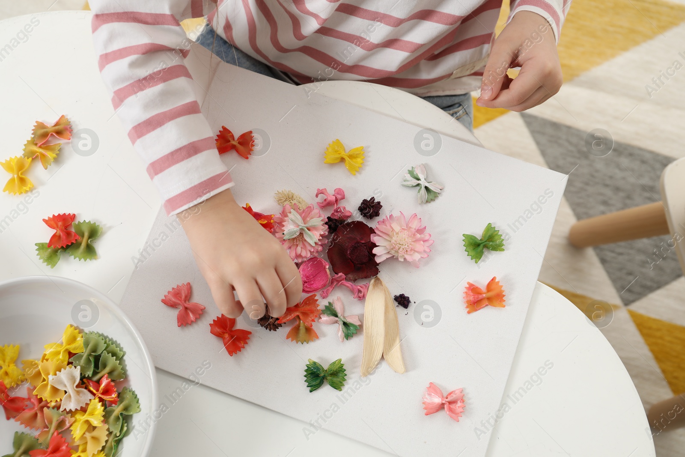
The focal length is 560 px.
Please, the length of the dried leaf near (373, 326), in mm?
Around 79 mm long.
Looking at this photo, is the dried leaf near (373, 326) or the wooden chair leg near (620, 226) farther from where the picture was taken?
Looks like the wooden chair leg.
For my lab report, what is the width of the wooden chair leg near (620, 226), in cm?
Best guess: 4.0 cm.
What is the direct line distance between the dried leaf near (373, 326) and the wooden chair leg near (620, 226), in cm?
approx 46.9 cm
